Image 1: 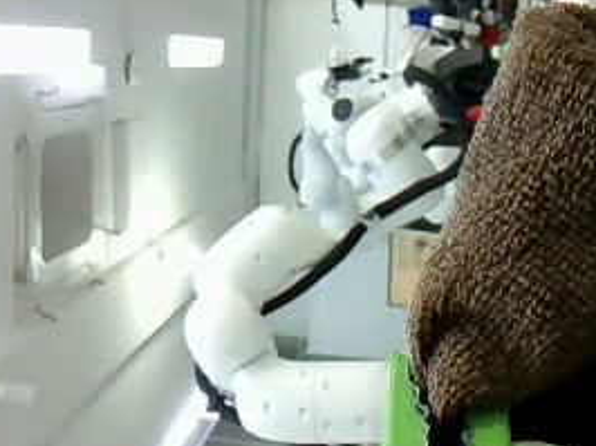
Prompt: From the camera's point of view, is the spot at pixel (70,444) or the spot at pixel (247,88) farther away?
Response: The spot at pixel (247,88)

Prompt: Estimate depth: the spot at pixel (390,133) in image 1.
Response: Approx. 1.19 metres

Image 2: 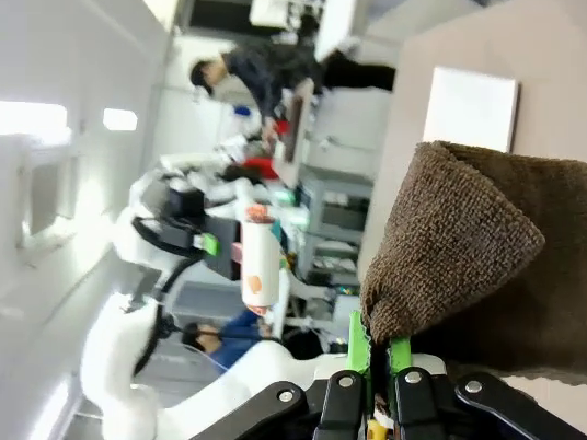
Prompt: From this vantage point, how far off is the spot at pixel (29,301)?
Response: Approx. 2.46 metres

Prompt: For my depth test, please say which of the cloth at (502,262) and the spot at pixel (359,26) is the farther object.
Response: The spot at pixel (359,26)

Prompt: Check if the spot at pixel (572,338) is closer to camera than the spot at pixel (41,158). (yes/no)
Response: Yes

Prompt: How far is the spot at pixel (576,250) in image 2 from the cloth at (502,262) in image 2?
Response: Approx. 0.04 metres

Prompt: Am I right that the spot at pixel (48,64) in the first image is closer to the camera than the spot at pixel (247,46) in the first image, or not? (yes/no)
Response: Yes

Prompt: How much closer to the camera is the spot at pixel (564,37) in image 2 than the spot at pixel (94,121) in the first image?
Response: 3.19 metres

